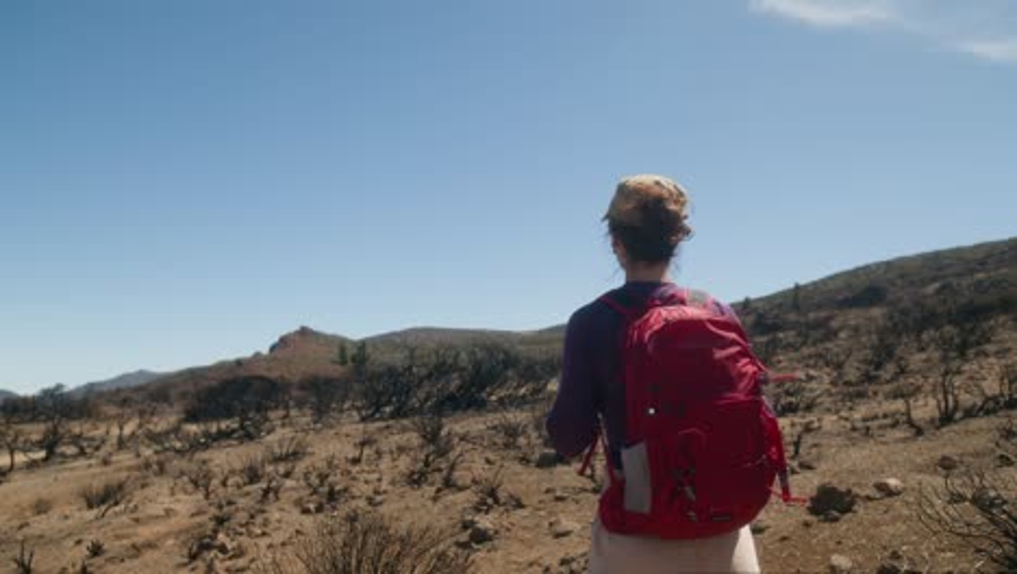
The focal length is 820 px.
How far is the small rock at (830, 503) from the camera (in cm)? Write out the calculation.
Opposite edges: (809, 501), (857, 501)
Physical span ≈ 29.2 cm
Apparent span = 857 - 809 = 48 px
Depth = focal length × physical span / apparent span = 820 × 29.2 / 48 = 498.8 cm
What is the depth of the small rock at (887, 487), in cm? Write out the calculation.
Opposite edges: (874, 488), (904, 485)
Physical span ≈ 18.9 cm
Apparent span = √((904 - 874)² + (488 - 485)²) = 30 px
Depth = focal length × physical span / apparent span = 820 × 18.9 / 30 = 516.6 cm
